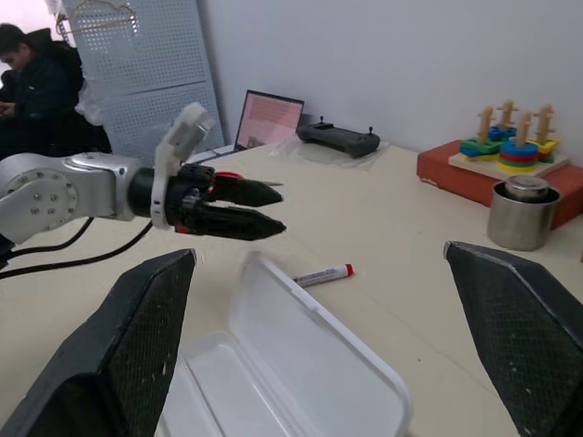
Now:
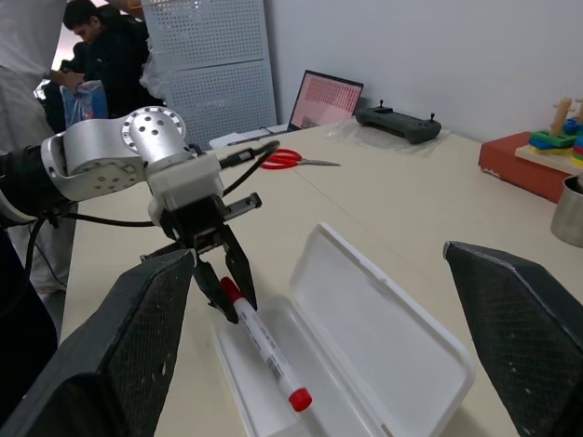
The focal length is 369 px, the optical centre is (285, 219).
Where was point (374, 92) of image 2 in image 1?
[314, 109]
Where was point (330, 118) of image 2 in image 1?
[275, 137]
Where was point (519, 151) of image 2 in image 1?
[452, 159]
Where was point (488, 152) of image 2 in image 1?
[424, 161]
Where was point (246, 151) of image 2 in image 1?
moved
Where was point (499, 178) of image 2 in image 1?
[437, 186]
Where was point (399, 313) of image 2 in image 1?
[333, 343]
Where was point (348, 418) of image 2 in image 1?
out of view
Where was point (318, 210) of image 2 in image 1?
hidden
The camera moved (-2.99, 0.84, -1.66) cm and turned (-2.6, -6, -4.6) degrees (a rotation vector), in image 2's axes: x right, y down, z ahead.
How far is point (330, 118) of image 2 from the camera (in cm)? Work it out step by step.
Same point in image 1: (275, 137)
Lens distortion: small
With the camera's turn undone = (275, 137) rotated by (2.6, 6, 4.6) degrees = (321, 120)
Shift in x = 321 - 330 = -9 px, too small to triangulate
Estimated depth ~ 111.2 cm
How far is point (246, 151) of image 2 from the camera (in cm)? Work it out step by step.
Same point in image 1: it moved, so can't triangulate
Estimated depth ~ 30.3 cm
